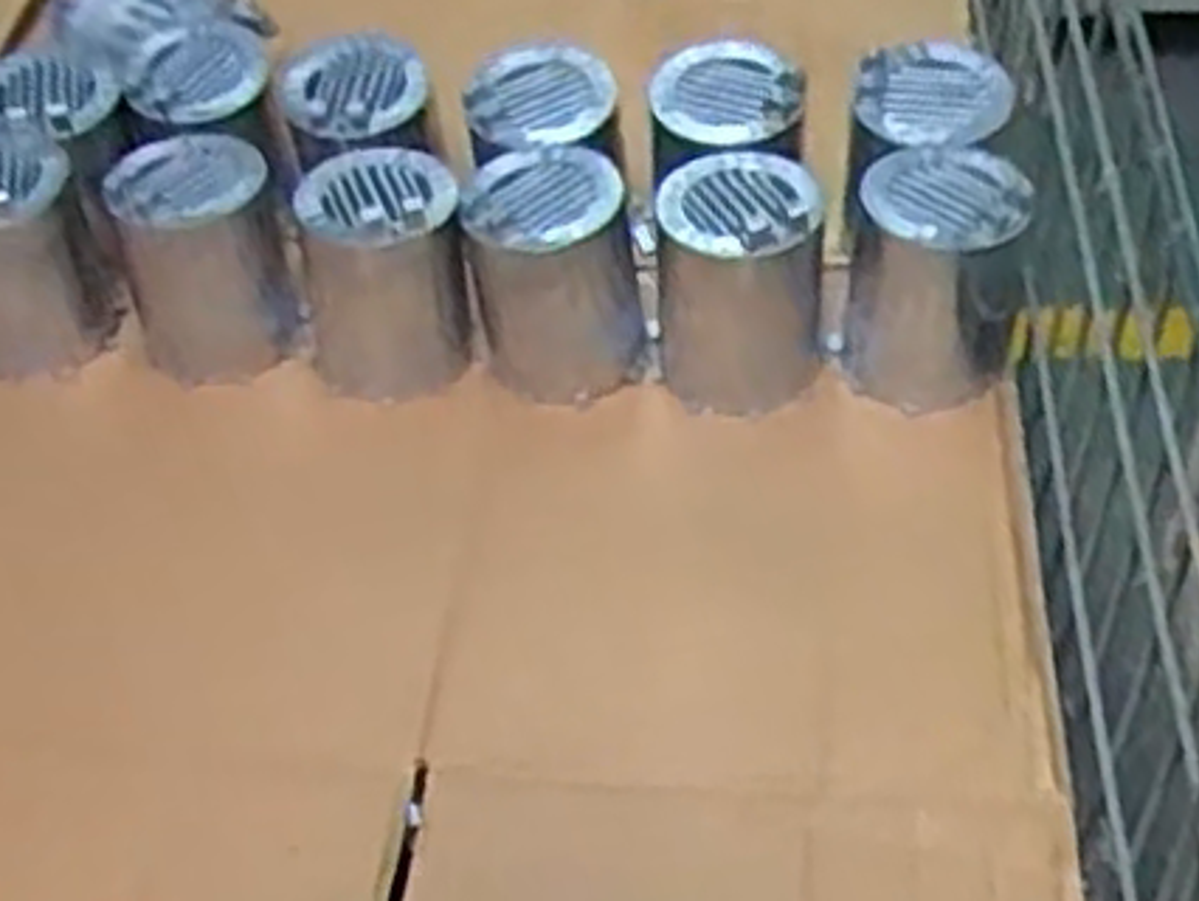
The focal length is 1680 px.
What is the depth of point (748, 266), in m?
0.894
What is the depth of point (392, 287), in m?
0.903
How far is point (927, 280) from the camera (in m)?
0.873
